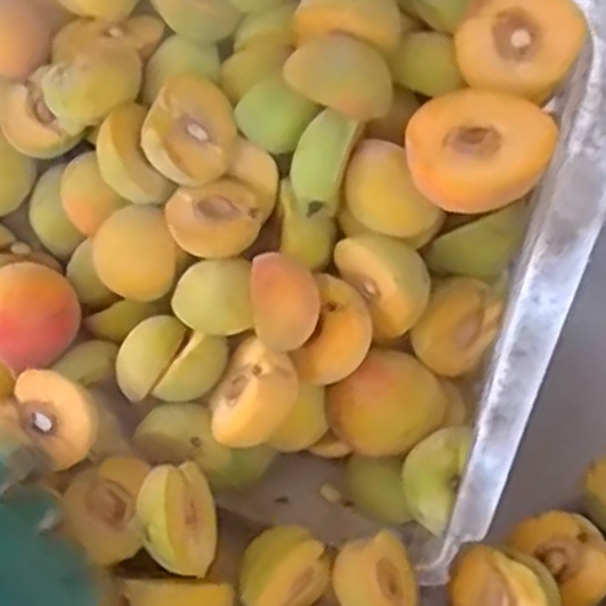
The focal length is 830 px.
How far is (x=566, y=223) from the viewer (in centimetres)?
30.1

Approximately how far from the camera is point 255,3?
483 mm

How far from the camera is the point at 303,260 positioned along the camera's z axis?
0.472 meters

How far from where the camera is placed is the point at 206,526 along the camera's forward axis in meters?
0.440

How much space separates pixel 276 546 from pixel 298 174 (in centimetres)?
20.2

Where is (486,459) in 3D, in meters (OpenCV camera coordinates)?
(0.081, 0.072, 0.396)

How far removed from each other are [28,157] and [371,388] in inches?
10.33

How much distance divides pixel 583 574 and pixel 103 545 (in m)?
0.261

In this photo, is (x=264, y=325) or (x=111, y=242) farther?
(x=111, y=242)

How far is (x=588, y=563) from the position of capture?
18.64 inches

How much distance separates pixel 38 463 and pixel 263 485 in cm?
15.0

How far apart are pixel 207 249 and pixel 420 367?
137 millimetres

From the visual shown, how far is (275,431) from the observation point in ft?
1.482

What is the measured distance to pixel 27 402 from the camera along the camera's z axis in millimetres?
451

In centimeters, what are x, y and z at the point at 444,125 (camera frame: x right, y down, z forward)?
(6.4, -8.3, 41.4)

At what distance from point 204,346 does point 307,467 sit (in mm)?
109

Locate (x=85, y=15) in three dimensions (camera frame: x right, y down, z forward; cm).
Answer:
(-14.3, -18.7, 53.2)

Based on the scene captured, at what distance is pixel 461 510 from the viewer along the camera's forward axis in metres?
0.428

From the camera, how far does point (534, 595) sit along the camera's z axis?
446mm

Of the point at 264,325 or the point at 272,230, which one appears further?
the point at 272,230
